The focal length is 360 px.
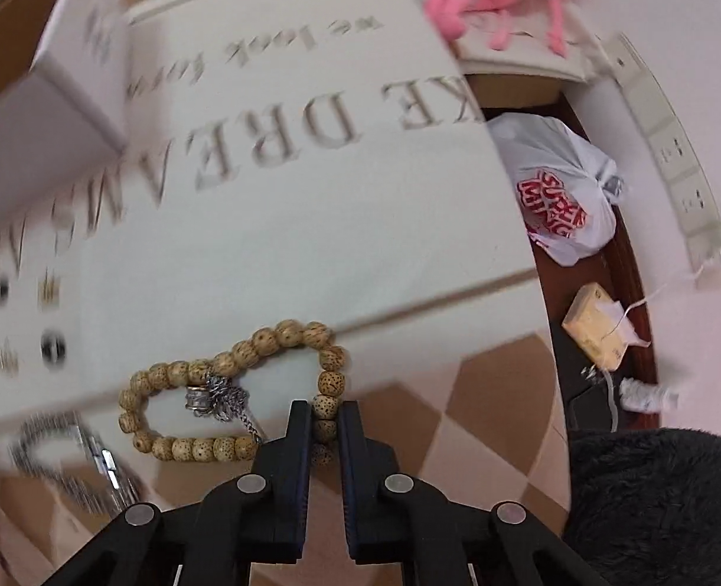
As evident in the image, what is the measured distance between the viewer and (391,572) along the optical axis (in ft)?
0.385

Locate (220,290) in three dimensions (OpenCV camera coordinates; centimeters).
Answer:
(-5.2, -0.1, 12.9)

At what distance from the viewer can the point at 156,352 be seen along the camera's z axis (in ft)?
0.403

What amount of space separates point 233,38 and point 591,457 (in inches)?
12.81

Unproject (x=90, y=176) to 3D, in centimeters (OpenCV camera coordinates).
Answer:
(-12.6, -5.9, 13.2)

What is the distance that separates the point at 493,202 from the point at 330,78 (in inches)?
3.63

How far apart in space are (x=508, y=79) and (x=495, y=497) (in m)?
0.620

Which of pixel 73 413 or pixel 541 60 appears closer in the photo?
pixel 73 413

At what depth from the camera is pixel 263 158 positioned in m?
0.139

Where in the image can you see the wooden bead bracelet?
(232, 391)

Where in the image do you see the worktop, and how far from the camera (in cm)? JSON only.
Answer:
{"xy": [303, 225], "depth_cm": 13.6}

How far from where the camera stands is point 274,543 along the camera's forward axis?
58 mm

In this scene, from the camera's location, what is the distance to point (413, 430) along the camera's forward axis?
5.03 inches

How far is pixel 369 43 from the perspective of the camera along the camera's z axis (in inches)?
6.13

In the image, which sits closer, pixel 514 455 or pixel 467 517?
pixel 467 517

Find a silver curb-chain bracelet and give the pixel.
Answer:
(73, 459)

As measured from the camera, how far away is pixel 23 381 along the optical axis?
0.370ft

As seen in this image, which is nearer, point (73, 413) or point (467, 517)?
point (467, 517)

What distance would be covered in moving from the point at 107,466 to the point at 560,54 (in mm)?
780

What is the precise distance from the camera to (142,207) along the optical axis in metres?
0.132
